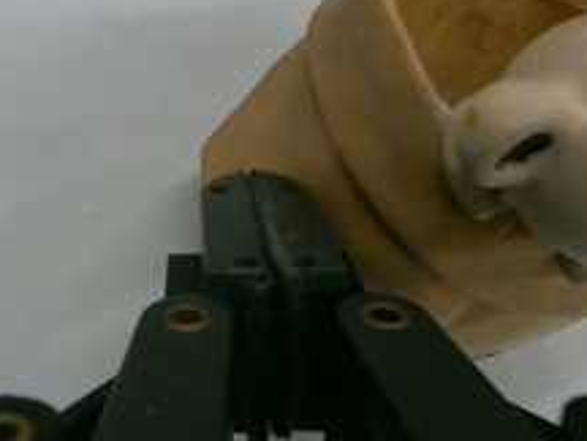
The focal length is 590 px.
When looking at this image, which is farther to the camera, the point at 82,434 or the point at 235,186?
the point at 235,186

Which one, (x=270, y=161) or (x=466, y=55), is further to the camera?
(x=466, y=55)

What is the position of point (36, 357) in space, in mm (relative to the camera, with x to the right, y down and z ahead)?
(-53, 29, 118)

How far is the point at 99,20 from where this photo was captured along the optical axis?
0.528ft

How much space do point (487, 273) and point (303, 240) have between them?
2.5cm

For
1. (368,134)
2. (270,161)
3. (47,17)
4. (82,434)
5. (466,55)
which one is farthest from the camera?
(47,17)

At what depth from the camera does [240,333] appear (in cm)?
7.8

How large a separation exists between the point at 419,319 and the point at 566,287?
0.028m

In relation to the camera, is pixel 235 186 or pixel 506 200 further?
pixel 235 186

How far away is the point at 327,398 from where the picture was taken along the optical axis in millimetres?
80

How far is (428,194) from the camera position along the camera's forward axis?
0.269ft

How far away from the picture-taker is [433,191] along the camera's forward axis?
0.267 ft

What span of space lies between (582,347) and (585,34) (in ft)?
0.402

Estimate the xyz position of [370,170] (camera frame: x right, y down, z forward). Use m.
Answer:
(0.010, -0.007, 0.085)

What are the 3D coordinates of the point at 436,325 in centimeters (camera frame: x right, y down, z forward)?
(1.6, 1.2, 7.3)

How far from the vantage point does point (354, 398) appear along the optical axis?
0.230 ft

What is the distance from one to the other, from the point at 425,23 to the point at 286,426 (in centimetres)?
8.4

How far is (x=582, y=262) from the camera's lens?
83 mm

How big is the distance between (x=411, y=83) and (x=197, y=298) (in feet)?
0.126

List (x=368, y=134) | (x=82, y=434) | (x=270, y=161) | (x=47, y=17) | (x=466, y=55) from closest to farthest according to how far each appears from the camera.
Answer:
(x=82, y=434)
(x=368, y=134)
(x=270, y=161)
(x=466, y=55)
(x=47, y=17)

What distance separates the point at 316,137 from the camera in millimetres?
93

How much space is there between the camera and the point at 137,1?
0.556 ft
